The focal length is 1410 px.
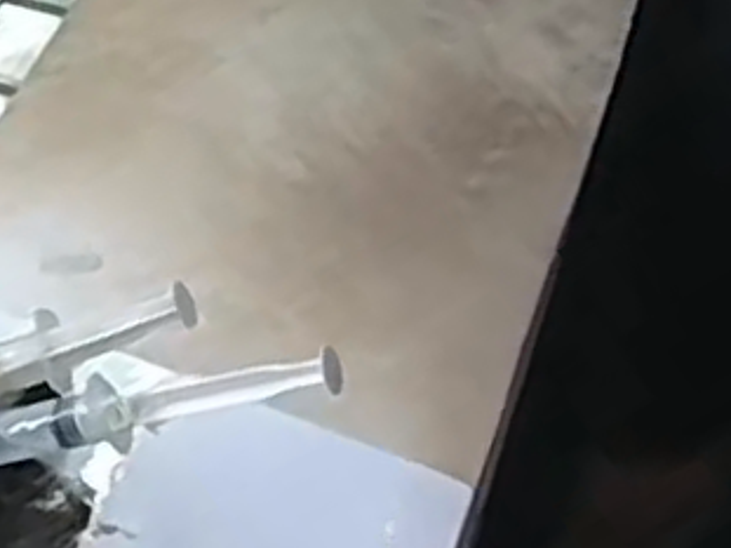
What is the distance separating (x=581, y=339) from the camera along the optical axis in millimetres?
918

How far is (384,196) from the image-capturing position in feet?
2.005

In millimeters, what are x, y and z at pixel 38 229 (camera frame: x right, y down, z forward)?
(-135, -18, 594)

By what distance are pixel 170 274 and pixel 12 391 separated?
0.380 feet

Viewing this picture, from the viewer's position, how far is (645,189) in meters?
0.867

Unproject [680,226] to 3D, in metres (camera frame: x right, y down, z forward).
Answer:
(0.196, -0.029, 0.875)

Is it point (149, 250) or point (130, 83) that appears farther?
point (130, 83)

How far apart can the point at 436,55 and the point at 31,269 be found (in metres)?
0.219

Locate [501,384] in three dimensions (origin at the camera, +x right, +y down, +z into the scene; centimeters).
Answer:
(5.3, 4.3, 54.5)

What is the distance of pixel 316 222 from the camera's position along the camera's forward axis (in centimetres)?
59.8

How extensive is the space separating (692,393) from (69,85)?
18.39 inches

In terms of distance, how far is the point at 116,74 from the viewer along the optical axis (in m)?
0.658

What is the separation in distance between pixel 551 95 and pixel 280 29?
0.427 feet

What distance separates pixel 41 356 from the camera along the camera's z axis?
1.521 ft

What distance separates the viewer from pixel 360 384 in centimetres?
54.9

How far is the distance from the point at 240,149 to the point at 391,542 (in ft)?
0.662

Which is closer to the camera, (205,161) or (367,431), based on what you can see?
(367,431)

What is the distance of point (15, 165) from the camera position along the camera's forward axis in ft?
2.047

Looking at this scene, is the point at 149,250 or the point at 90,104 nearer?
the point at 149,250

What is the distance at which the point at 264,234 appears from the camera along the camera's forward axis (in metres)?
0.592

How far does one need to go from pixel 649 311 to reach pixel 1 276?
462 mm
